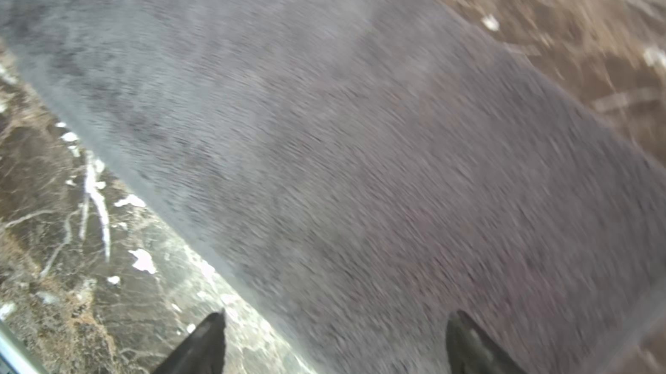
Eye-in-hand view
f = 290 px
How much does the wrist need to advance for the fingertips to be even with the towel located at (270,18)?
=> 150 mm
Which direction, left or right, aligns the end effector with the towel?
=> Left
